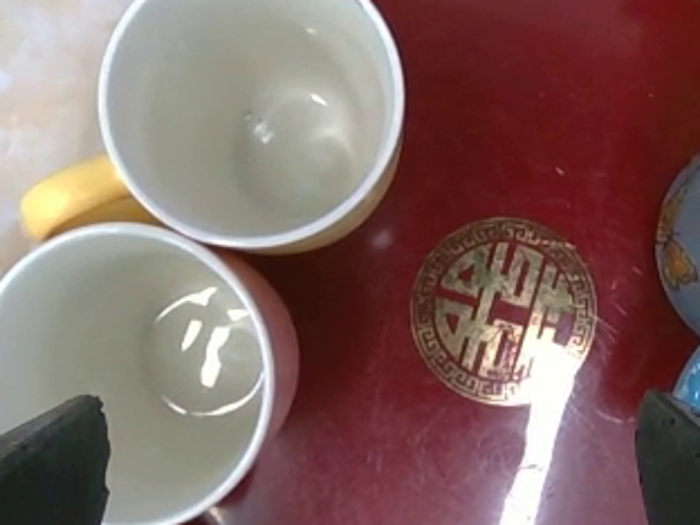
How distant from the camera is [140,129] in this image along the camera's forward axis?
9.82 inches

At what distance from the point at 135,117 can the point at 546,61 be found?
0.530 feet

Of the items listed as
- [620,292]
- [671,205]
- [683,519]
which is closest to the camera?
[683,519]

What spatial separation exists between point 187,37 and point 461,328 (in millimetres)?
144

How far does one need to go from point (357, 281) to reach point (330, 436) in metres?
0.059

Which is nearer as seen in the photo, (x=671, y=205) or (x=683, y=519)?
(x=683, y=519)

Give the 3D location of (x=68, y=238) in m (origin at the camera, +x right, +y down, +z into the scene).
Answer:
(-0.073, -0.006, 0.233)

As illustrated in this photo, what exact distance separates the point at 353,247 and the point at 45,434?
0.714ft

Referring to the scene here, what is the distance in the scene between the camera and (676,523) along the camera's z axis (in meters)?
0.125

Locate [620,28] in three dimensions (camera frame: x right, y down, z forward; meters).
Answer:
(0.103, -0.089, 0.331)

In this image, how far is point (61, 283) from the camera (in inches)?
9.87

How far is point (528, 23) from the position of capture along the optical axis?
0.333 meters

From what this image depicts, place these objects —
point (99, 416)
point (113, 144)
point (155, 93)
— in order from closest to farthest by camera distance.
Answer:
point (99, 416), point (113, 144), point (155, 93)

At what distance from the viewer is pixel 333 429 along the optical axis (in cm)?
33.1

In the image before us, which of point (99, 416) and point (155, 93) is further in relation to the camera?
point (155, 93)

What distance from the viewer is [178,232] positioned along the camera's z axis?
9.15 inches

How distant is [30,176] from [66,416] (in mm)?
237

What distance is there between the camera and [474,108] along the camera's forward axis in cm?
33.3

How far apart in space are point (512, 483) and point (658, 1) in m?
0.191

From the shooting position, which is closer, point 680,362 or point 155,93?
point 155,93

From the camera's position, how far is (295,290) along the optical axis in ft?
1.099

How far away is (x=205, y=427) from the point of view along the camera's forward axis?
11.71 inches

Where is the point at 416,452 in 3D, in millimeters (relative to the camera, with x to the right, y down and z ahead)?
(25, 72, 328)
